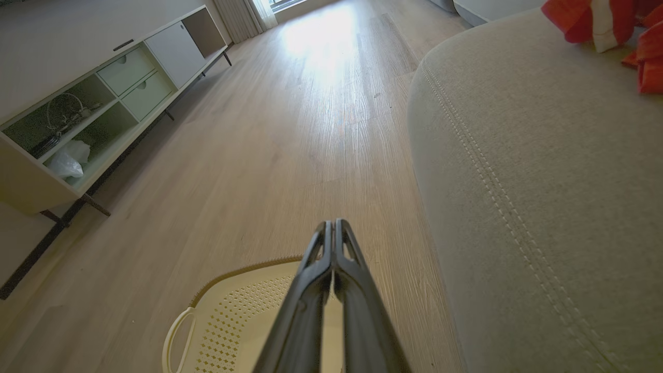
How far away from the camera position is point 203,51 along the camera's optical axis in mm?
1840

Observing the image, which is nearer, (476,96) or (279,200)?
(476,96)

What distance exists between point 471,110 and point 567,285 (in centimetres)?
18.3

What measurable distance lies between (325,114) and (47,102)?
1149mm

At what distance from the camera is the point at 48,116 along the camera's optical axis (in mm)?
1008

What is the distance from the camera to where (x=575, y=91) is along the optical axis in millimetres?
204

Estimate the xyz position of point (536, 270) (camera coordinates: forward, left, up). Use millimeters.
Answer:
(160, -132, -54)

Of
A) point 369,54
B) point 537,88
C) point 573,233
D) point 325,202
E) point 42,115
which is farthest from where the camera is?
point 369,54

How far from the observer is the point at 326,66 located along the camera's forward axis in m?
1.49

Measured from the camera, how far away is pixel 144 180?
4.085 feet

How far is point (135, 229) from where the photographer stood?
97.0 centimetres

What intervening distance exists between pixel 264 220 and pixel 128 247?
56.0cm

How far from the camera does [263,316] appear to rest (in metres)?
0.53

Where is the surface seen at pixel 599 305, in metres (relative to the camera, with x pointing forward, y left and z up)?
(0.128, -0.142, -0.064)

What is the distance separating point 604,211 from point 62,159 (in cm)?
149.7

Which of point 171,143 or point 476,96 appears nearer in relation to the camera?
point 476,96

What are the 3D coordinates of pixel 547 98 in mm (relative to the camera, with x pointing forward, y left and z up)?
(215, -188, 75)

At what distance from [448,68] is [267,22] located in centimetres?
304.2

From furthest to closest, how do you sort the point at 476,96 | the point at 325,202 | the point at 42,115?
the point at 42,115, the point at 325,202, the point at 476,96

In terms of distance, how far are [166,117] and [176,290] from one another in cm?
161.9

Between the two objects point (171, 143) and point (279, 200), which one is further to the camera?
point (171, 143)

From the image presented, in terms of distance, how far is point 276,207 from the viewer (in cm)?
78.2

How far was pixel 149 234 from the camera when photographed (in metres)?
0.91
